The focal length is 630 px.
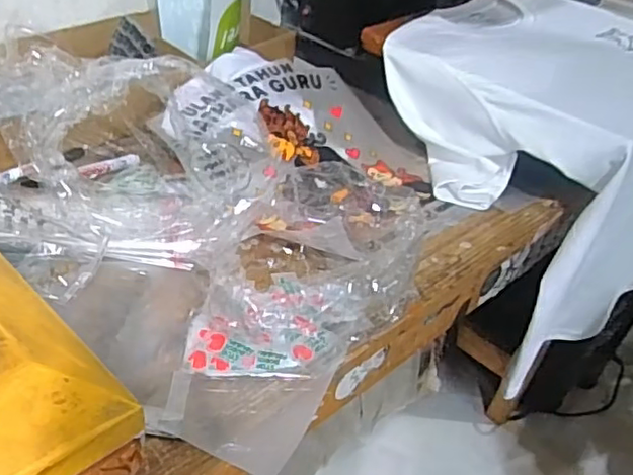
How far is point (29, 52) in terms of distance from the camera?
71.0 cm

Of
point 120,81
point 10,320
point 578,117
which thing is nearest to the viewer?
point 10,320

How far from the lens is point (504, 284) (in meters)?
0.839

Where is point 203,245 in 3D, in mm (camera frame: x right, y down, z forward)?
(-114, 8, 624)

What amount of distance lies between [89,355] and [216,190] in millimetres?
407

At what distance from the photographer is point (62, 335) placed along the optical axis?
32.8cm

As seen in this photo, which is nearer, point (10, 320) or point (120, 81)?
point (10, 320)

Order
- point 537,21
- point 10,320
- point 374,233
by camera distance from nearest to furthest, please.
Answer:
point 10,320
point 374,233
point 537,21

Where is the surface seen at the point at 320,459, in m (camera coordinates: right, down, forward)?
(0.007, 0.411, 1.142)

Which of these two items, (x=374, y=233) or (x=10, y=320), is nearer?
(x=10, y=320)

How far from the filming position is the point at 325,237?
626 millimetres

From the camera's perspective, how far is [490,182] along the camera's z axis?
80.6 cm

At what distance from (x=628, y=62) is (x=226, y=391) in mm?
695

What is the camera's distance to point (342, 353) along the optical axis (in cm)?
56.6

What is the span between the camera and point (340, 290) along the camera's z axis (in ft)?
2.096

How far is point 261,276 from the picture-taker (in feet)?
2.100

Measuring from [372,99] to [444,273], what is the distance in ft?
1.185

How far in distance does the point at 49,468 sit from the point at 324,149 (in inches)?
23.75

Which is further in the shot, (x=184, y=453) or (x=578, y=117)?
(x=578, y=117)

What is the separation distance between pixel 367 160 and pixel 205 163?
22.4cm

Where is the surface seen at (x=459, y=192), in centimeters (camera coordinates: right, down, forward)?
(16.8, -5.1, 79.5)

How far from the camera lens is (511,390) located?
87.0 cm

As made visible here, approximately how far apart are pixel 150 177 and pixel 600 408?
126.0 cm
